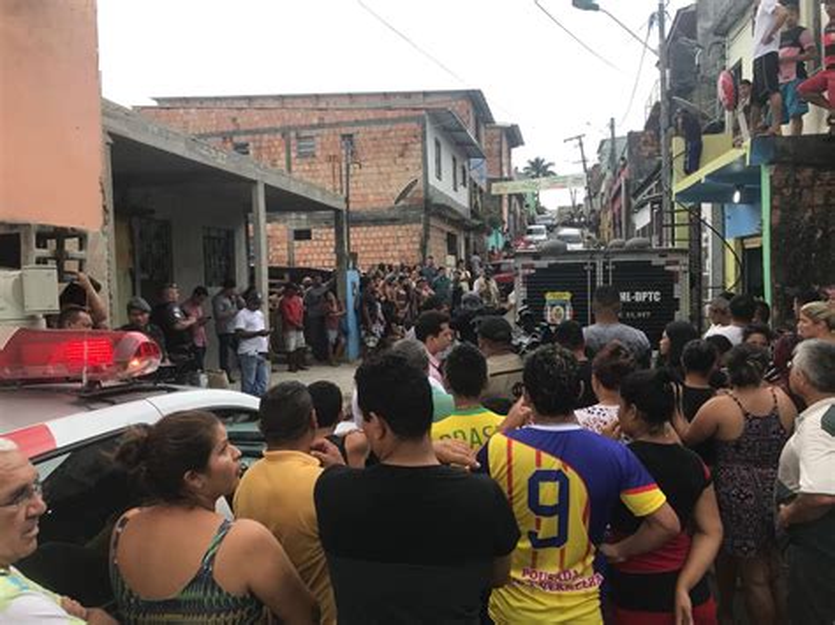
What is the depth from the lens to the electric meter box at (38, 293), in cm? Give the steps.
Edges: (41, 264), (41, 315)
True span parallel to the image plane ≈ 19.8 cm
Span in pixels = 315 - 264 = 51 px
Focal length ≈ 740 px
Distance from the camera = focal length * true span / span in pixels = 740 * 19.8 / 51 = 287.3 cm
